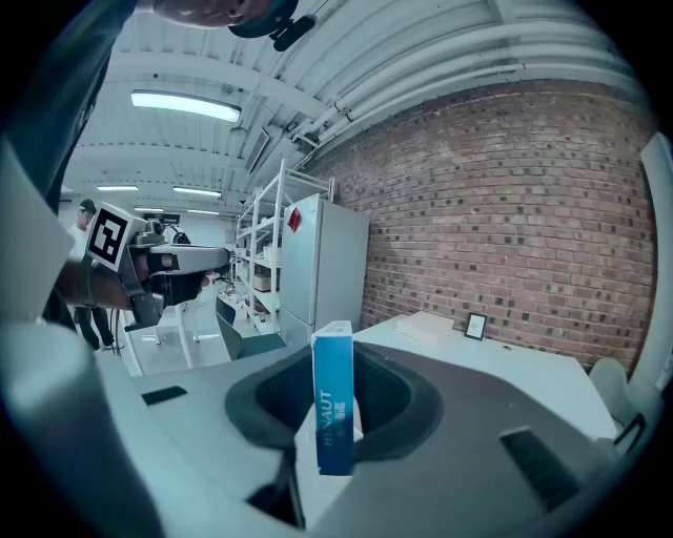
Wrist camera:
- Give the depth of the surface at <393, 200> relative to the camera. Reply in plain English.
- Estimated at 1.173 m.
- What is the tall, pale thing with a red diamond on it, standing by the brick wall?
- It looks like a refrigerator.
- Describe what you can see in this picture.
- A slim blue box with white lettering is held in a gripper close to the camera, in a bright workshop-like room with a white table, a brick wall, a refrigerator, shelves and a person in the background.
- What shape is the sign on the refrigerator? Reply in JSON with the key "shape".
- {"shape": "diamond"}
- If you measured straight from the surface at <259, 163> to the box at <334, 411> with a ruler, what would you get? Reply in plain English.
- Straight line: 3.002 m.
